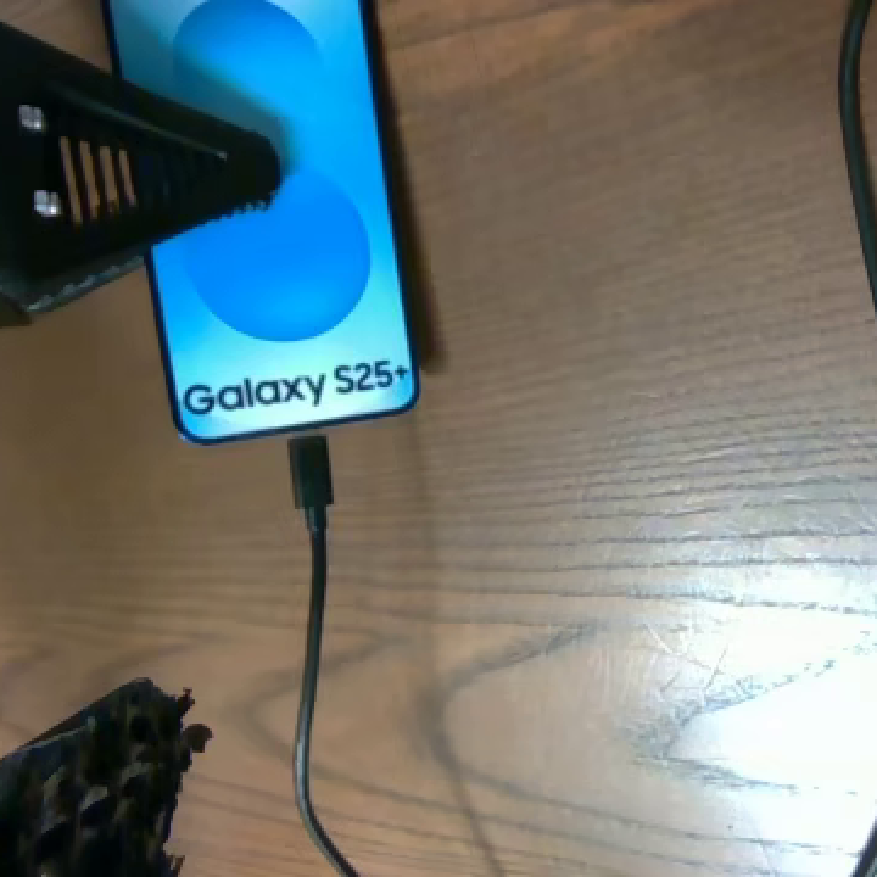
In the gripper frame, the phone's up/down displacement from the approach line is 0.7 centimetres up.
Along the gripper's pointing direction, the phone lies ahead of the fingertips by 16.6 centimetres.
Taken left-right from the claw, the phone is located 8.1 centimetres to the left.
